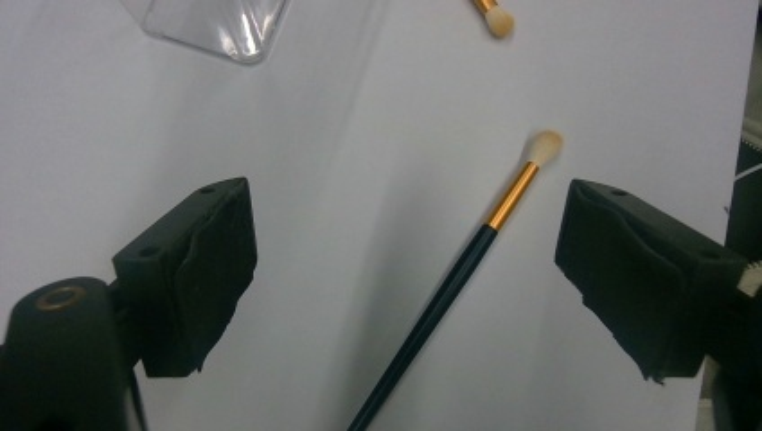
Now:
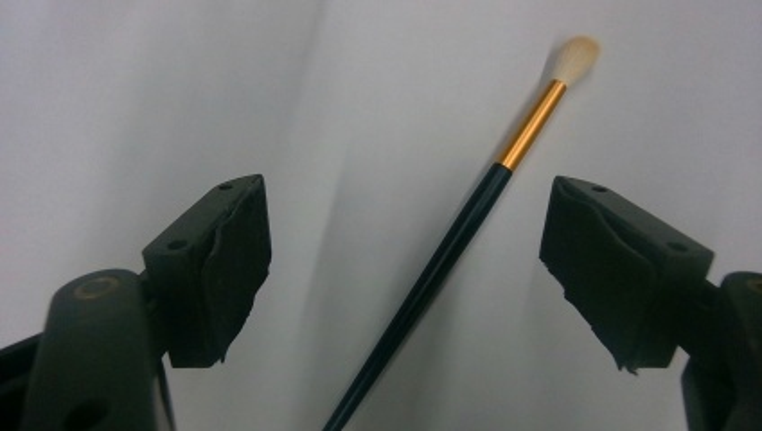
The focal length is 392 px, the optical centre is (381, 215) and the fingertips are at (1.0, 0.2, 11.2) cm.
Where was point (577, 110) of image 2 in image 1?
[549, 185]
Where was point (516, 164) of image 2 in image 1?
[500, 226]
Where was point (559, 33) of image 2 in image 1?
[532, 126]
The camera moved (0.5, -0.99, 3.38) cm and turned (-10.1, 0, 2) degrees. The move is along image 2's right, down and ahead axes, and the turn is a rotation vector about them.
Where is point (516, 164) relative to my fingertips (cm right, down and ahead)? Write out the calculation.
Match in image 1: (500, 226)
Lens distortion: small
Without the rotation = (500, 226) rotated by (10.1, 0, -2) degrees = (500, 152)
Disparity in x = 500 - 516 = -16 px
Pixels from centre = 500 - 381 = 119 px
Depth = (focal length · move right - pixels from centre · move ahead) / disparity = (392 · 0.5 - 119 · 3.38) / (-16) = (196 - 402.22) / (-16) = -206.22 / (-16) = 12.9 cm
Right of the camera = (x - centre x) · depth / focal length = (516 - 381) · 12.9 / 392 = 4.4 cm
Down from the camera = (y - centre y) · depth / focal length = (164 - 215) · 12.9 / 392 = -1.7 cm
Offset = (right, down, depth) - fingertips = (4.4, -1.7, 12.9) - (1.0, 0.2, 11.2) = (3.4, -1.9, 1.7) cm
If I closed now, would that point be between the fingertips? no
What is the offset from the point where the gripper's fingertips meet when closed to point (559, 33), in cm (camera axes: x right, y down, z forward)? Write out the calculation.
Match in image 1: (532, 126)
Lens distortion: small
Without the rotation = (532, 126) rotated by (10.1, 0, -2) degrees = (536, 44)
Disparity in x = 536 - 559 = -23 px
Pixels from centre = 536 - 381 = 155 px
Depth = (focal length · move right - pixels from centre · move ahead) / disparity = (392 · 0.5 - 155 · 3.38) / (-23) = (196 - 523.9) / (-23) = -327.9 / (-23) = 14.3 cm
Right of the camera ≈ 6.6 cm
Down from the camera ≈ -6.8 cm
Offset = (right, down, depth) - fingertips = (6.6, -6.8, 14.3) - (1.0, 0.2, 11.2) = (5.6, -7.0, 3.1) cm
If I closed now, would that point be between the fingertips? no
